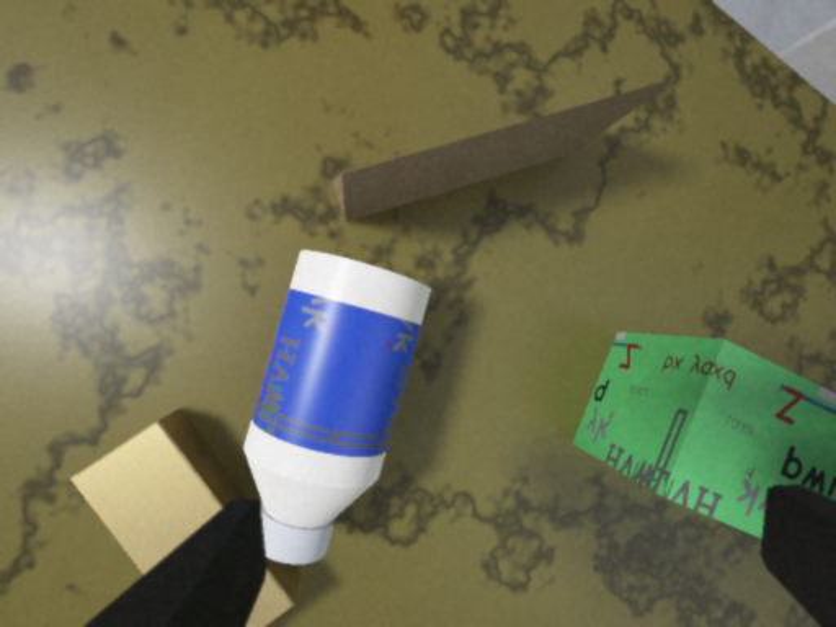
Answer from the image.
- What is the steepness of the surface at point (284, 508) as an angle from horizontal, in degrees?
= 37
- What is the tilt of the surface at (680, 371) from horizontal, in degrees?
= 90
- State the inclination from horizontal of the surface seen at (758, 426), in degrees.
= 0
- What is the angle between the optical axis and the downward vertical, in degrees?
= 8
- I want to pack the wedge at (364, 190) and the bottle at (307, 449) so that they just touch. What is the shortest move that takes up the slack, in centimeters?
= 2.2
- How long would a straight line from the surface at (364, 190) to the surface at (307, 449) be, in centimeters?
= 9.5
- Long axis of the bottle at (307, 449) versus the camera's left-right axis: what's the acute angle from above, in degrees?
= 74
